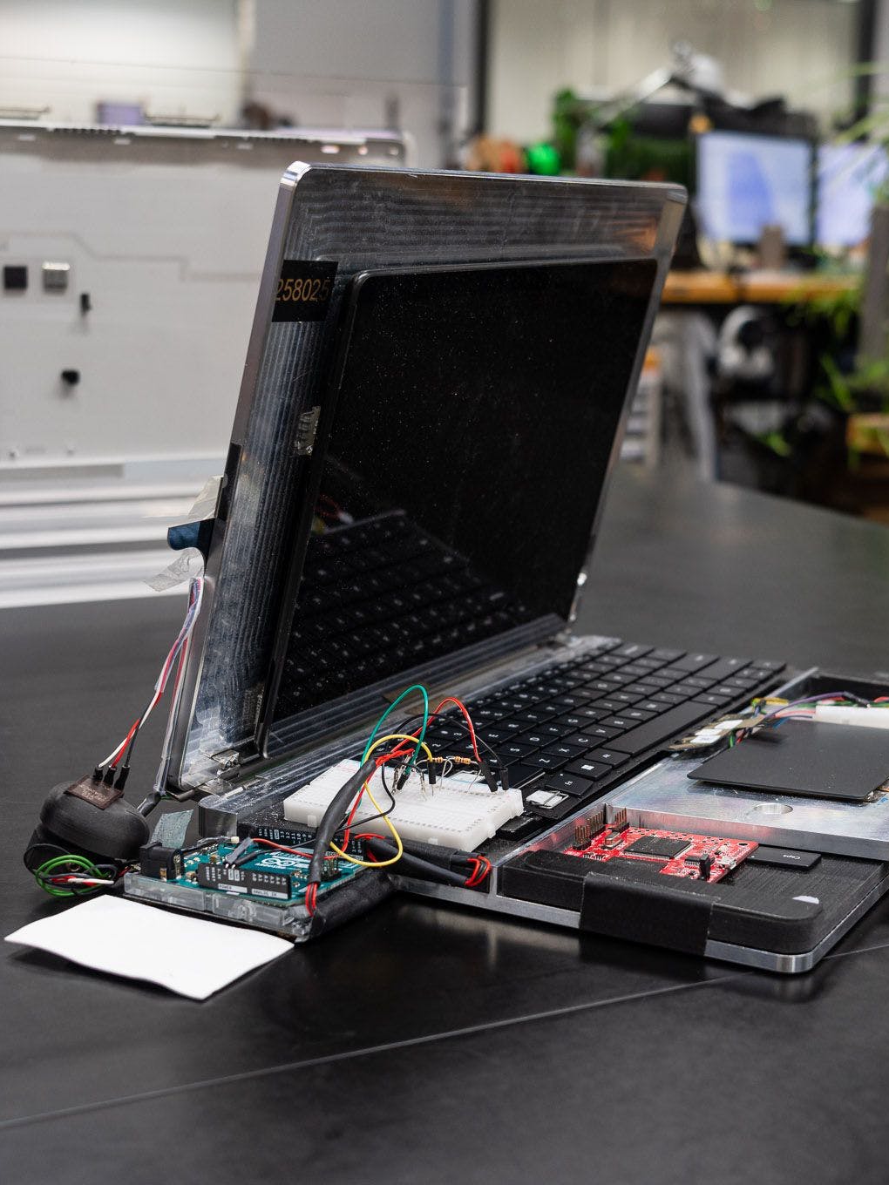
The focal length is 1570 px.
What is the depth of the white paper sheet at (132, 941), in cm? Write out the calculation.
Opposite edges: (6, 937), (292, 946)
Real size ≈ 11.5 cm
Size in pixels = √((292 − 6)² + (946 − 937)²) = 286 px
Depth = focal length × real size / size in pixels = 1570 × 11.5 / 286 = 63.1 cm
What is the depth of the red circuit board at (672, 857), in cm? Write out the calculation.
Opposite edges: (570, 846), (735, 868)
Real size ≈ 7.5 cm
Size in pixels = √((735 − 570)² + (868 − 846)²) = 166 px
Depth = focal length × real size / size in pixels = 1570 × 7.5 / 166 = 70.9 cm
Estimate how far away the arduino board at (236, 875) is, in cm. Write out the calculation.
Opposite edges: (141, 852), (344, 884)
Real size ≈ 8.7 cm
Size in pixels = √((344 − 141)² + (884 − 852)²) = 206 px
Depth = focal length × real size / size in pixels = 1570 × 8.7 / 206 = 66.3 cm
